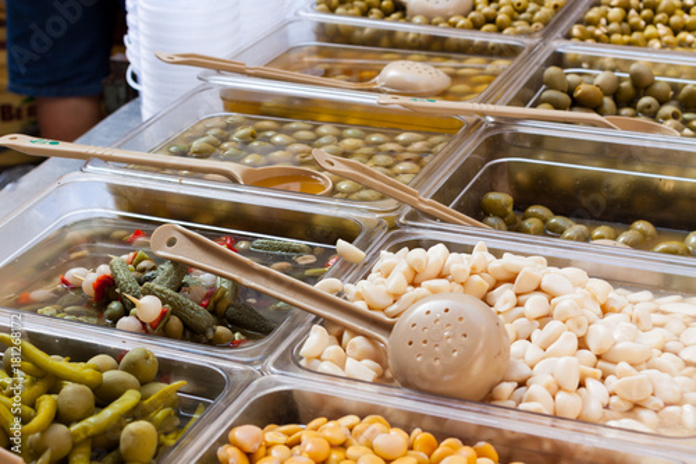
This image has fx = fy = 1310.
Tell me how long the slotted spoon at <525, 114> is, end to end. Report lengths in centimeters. about 28.5cm
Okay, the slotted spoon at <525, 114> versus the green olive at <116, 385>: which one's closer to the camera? the green olive
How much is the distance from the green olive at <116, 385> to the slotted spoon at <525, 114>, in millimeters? about 537mm
